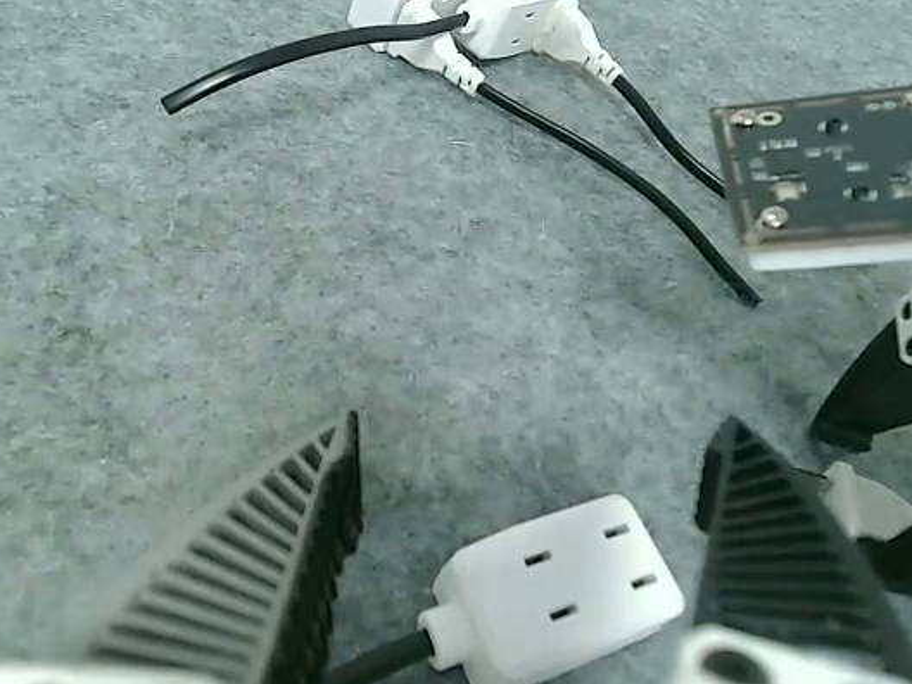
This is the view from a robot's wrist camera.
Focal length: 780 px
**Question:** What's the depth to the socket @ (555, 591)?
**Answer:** About 16.7 cm.

